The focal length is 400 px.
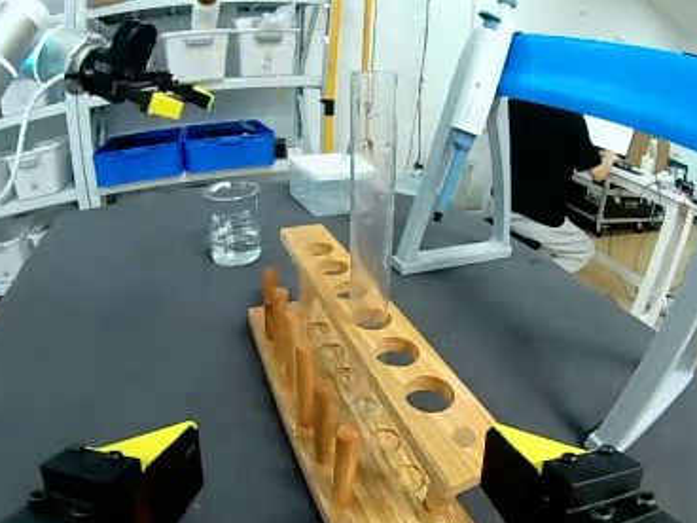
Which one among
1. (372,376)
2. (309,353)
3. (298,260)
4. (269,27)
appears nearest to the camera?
(372,376)

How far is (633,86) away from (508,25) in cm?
14.0

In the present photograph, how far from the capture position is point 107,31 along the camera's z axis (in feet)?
5.155

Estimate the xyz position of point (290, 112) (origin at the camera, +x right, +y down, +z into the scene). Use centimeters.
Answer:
(-34.6, -90.5, 229.4)

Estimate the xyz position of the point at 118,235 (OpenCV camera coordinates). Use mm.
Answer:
(-334, -42, 513)

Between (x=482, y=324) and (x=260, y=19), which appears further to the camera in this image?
(x=260, y=19)

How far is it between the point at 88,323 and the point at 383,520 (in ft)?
1.052

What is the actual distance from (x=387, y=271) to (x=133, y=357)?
22.9cm

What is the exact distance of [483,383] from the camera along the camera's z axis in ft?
0.929

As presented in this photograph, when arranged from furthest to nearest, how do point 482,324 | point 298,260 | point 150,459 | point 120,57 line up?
point 120,57, point 482,324, point 298,260, point 150,459

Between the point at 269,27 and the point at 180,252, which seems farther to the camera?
the point at 269,27

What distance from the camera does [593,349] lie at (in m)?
0.320

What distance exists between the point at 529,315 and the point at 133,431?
0.362 m

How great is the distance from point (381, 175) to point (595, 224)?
3.279m

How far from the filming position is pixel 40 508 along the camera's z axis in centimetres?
5.0

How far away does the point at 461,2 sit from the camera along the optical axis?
234.4cm

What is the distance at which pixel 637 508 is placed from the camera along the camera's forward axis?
0.053 meters

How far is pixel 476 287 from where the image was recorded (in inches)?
16.48

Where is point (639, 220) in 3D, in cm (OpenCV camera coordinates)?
(267.4, -42.4, 296.3)

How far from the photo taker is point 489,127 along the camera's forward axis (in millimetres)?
408

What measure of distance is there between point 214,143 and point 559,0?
3149mm

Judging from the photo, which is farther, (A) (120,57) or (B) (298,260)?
(A) (120,57)

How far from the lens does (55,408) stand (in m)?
0.227
